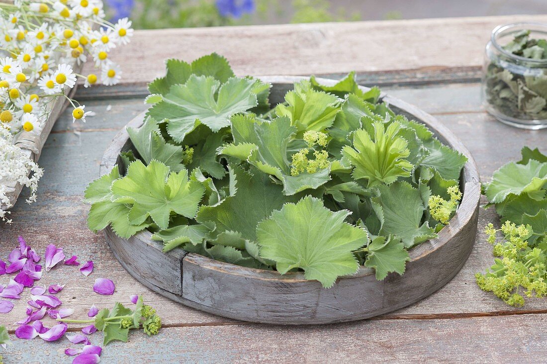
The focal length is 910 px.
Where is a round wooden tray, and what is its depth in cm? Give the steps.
Position in the image: (291, 287)
Edges: (130, 273), (472, 243)
Apparent size = sqrt((472 - 130)^2 + (273 - 243)^2) = 343 px
True size: about 32.3 cm
Depth = focal length * true size / apparent size = 910 * 32.3 / 343 = 85.7 cm
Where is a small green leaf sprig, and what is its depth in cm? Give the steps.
Position in the image: (122, 320)
Edges: (56, 319), (160, 318)
Apparent size = sqrt((160 - 56)^2 + (319 - 318)^2) = 104 px
True size: about 9.8 cm
Depth = focal length * true size / apparent size = 910 * 9.8 / 104 = 85.8 cm
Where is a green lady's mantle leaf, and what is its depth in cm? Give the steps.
Position in the image: (311, 240)
Edges: (257, 227), (360, 246)
Apparent size = sqrt((360 - 257)^2 + (246 - 227)^2) = 105 px
True size: about 9.6 cm
Depth = focal length * true size / apparent size = 910 * 9.6 / 105 = 83.2 cm
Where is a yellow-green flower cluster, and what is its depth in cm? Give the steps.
Position in the image: (444, 205)
Edges: (433, 218), (459, 189)
Apparent size = sqrt((459 - 433)^2 + (218 - 189)^2) = 39 px
True size: about 3.8 cm
Depth = focal length * true size / apparent size = 910 * 3.8 / 39 = 88.7 cm
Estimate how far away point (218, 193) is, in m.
0.890
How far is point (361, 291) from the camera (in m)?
0.840
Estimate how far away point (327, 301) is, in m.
0.840
